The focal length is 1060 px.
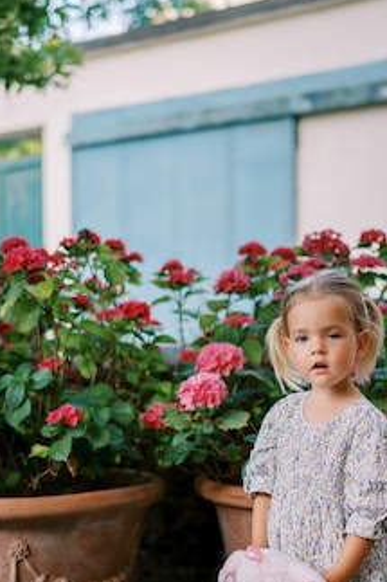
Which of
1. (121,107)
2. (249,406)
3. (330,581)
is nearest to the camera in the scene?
(330,581)

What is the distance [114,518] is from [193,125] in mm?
6645

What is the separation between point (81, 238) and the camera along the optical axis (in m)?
3.23

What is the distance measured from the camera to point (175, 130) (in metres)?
9.44

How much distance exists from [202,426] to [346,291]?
0.78m

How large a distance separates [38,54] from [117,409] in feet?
9.66

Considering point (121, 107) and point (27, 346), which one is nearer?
point (27, 346)

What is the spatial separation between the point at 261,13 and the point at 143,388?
20.4ft

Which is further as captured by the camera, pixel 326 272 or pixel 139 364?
pixel 139 364

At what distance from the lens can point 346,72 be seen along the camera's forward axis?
8.41 m

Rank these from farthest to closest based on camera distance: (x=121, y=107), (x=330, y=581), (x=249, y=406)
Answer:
(x=121, y=107) > (x=249, y=406) > (x=330, y=581)

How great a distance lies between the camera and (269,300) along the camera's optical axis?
367 cm

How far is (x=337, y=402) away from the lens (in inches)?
92.6

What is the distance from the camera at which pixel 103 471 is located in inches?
122

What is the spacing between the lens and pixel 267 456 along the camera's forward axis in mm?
2451

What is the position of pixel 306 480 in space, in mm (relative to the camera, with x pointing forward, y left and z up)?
(2303, -249, -415)

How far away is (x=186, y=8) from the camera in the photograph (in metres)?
9.69

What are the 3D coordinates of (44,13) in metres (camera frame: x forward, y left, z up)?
(4.82, 0.66, 1.23)

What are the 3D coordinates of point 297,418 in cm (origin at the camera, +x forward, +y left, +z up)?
(240, -24, -29)

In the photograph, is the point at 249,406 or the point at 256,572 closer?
the point at 256,572

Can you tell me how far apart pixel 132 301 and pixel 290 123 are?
5805 millimetres

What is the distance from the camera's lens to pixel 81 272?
3.34m

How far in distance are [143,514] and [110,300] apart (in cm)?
67
